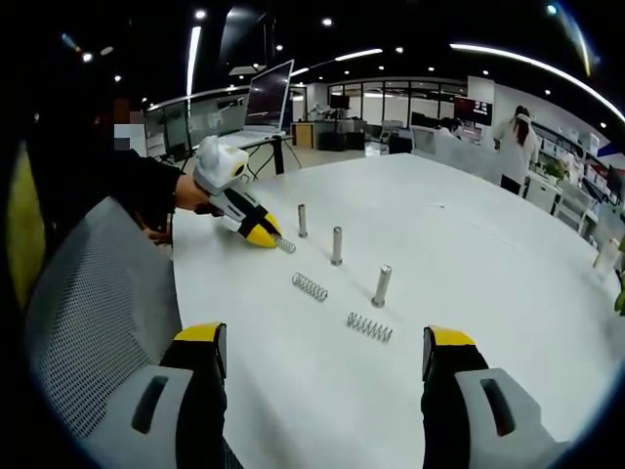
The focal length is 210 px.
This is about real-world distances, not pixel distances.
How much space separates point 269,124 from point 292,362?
64.7 centimetres

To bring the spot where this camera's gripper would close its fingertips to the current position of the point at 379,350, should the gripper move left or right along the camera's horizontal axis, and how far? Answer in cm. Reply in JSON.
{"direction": "right", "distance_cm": 5.6}

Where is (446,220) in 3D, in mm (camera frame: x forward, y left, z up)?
(411, -288, 42)

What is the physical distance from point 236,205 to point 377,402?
12.75 inches

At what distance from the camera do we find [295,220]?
416 mm

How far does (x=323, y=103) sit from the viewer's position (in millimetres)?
5384

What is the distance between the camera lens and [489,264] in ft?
0.917

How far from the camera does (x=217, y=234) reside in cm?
37.8

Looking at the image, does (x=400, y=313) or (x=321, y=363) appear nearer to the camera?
(x=321, y=363)

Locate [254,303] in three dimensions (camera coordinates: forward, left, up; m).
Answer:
(0.243, 0.084, -0.081)

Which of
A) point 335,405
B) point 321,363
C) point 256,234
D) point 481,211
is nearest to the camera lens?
point 335,405

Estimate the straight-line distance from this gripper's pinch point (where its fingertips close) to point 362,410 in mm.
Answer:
96

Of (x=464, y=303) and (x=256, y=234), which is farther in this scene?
(x=256, y=234)

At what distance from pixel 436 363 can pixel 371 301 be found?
17.1 centimetres

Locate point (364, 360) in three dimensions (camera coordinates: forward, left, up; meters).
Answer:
(0.178, -0.044, -0.121)

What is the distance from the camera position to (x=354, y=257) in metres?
0.314

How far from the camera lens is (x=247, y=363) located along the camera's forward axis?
0.571 ft

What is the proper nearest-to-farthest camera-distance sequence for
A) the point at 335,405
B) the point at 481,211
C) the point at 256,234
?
the point at 335,405, the point at 256,234, the point at 481,211

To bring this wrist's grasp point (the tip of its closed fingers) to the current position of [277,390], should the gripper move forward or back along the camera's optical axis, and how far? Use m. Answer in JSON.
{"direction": "forward", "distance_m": 0.027}

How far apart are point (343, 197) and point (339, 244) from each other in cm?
25.0

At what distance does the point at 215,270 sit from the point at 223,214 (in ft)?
0.289

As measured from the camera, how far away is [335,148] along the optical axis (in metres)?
4.518

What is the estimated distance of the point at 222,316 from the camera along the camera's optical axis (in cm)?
22.3

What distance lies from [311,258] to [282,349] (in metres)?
0.152

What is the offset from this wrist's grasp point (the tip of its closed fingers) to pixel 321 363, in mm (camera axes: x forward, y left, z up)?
(51, 3, -61)

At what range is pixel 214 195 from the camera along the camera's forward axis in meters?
0.282

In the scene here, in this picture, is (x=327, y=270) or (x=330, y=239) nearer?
(x=327, y=270)
